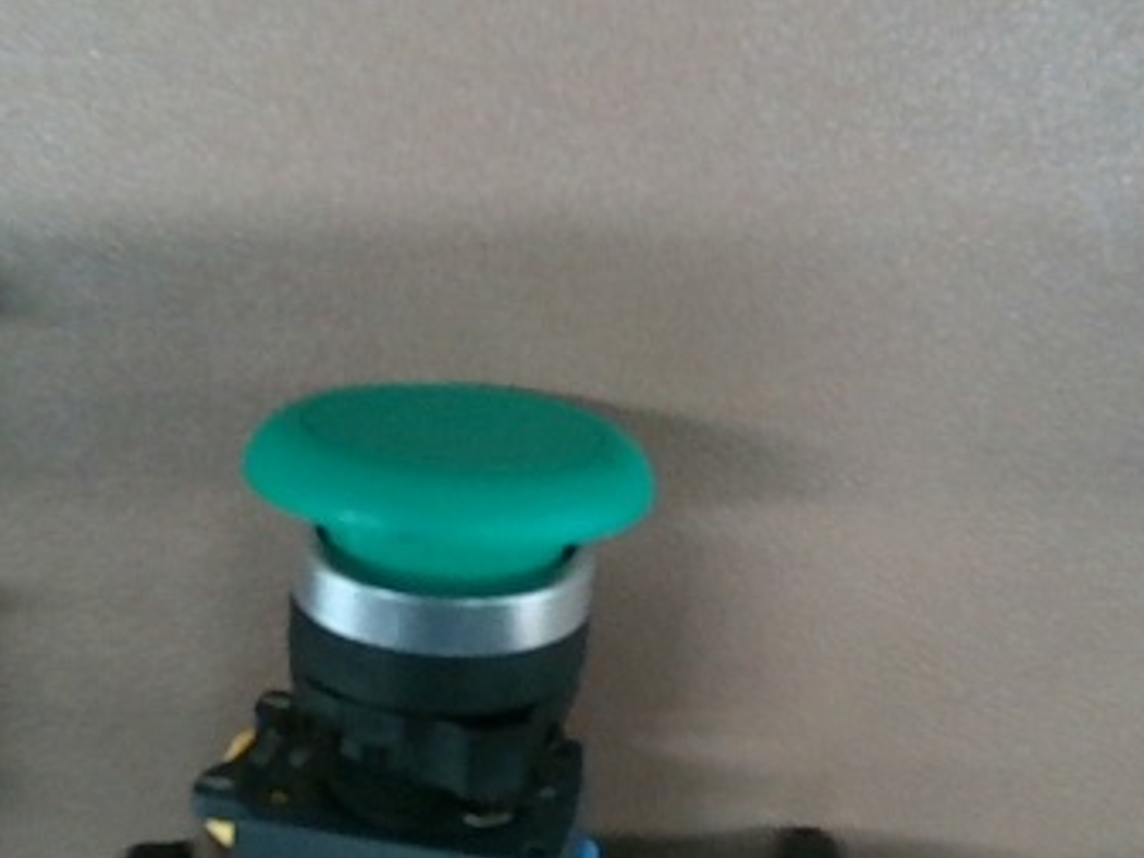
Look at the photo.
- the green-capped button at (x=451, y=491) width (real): 3.6 cm.
